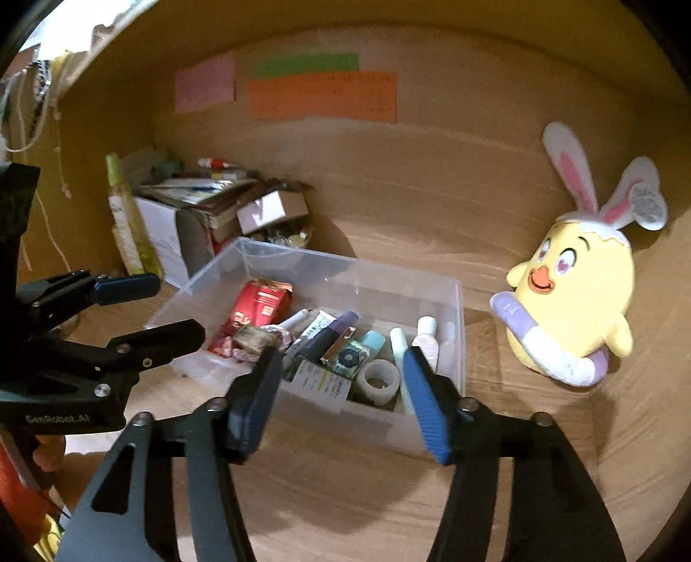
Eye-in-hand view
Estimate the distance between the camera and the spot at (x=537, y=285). Approx. 214 millimeters
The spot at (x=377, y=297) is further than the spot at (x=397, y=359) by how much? Approx. 44 millimeters
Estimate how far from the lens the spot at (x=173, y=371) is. Approx. 240 millimeters
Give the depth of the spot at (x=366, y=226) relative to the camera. Approx. 368 millimeters
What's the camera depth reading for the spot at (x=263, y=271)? Approx. 327 millimeters
